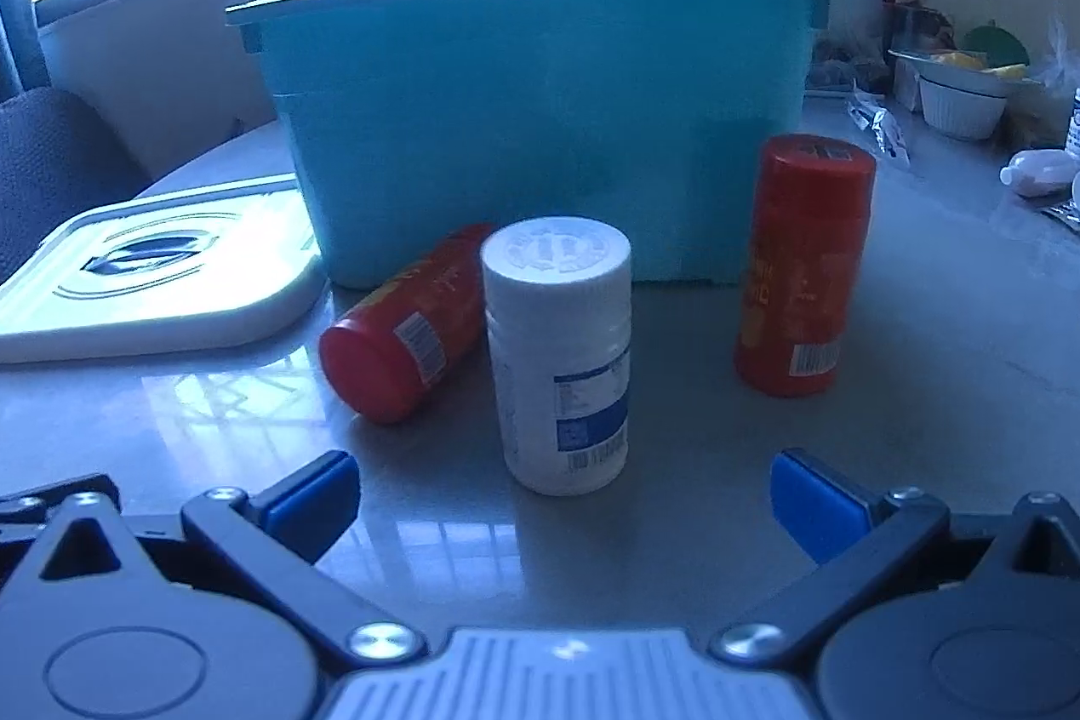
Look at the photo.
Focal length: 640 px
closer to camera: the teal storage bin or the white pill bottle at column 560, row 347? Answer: white pill bottle
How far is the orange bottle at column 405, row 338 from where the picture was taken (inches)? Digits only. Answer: 9.6
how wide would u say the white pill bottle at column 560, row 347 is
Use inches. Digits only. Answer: 1.8
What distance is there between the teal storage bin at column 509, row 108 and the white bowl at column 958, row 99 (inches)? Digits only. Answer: 22.3
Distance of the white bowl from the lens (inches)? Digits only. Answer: 22.8
